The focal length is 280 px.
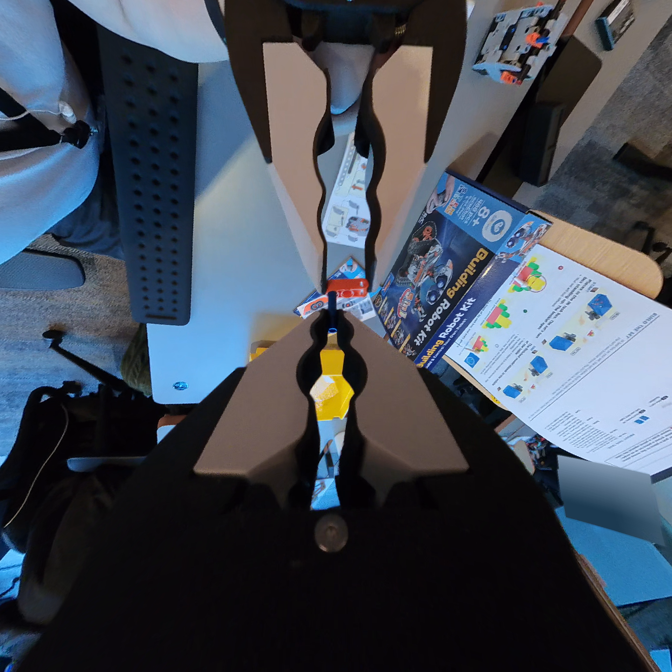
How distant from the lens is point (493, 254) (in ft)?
1.350

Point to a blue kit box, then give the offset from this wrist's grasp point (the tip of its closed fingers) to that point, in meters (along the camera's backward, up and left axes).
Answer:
(447, 276), offset (-0.336, 0.090, -0.195)

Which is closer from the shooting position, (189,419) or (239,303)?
(189,419)

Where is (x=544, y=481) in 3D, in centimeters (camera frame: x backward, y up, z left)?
(-232.6, -119.7, -172.2)

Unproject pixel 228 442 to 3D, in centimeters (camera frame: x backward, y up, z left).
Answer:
(-7.0, -2.7, 2.7)

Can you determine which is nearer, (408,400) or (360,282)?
(408,400)

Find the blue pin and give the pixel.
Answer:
[332, 307]

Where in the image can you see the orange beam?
[347,287]

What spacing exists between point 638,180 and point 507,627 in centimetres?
240.7

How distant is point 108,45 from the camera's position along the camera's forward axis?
12.52 inches

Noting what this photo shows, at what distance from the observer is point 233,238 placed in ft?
1.699

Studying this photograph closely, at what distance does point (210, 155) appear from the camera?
0.426 m

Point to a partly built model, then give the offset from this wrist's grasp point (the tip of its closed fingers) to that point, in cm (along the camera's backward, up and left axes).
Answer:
[516, 40], offset (-20.7, 36.4, -23.2)

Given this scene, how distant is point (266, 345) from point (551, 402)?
0.609 meters

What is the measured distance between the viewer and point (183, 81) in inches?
13.90

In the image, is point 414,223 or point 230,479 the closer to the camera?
point 230,479

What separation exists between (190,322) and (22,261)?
0.309 m

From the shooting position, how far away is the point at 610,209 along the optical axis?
1648mm

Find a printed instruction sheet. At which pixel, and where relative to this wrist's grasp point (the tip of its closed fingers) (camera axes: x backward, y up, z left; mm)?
(581, 345), offset (-293, -28, -390)

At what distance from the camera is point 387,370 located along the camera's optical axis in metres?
0.094

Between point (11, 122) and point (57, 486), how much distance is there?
42.26 inches

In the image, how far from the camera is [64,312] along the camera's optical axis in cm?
123.1
